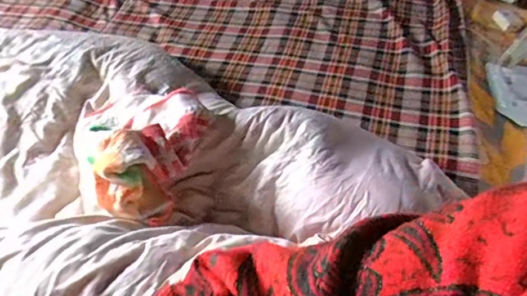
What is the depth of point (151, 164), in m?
0.60
